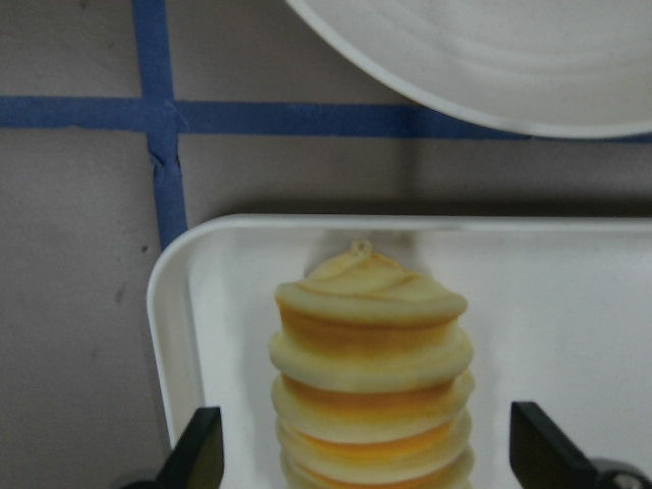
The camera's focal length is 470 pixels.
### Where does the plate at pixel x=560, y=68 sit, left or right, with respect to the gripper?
Measured against the claw, the plate at pixel x=560, y=68 lies right.

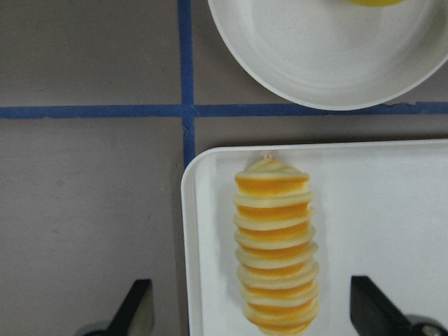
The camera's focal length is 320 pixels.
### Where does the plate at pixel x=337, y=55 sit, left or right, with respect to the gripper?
Measured against the claw, the plate at pixel x=337, y=55 lies right.

